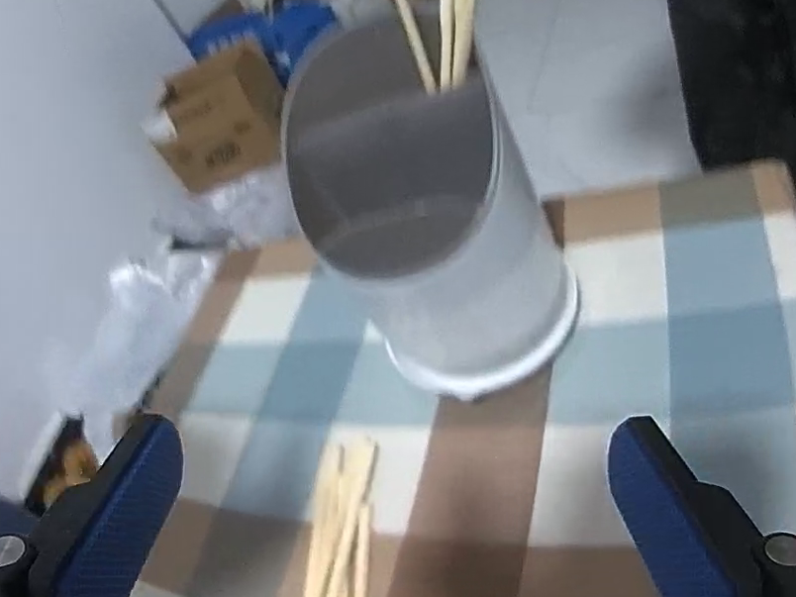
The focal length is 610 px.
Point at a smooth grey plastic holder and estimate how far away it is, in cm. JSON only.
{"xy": [455, 279], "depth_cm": 25.8}
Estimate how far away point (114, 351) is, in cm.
99.3
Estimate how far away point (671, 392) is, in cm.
27.0
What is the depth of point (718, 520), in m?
0.075
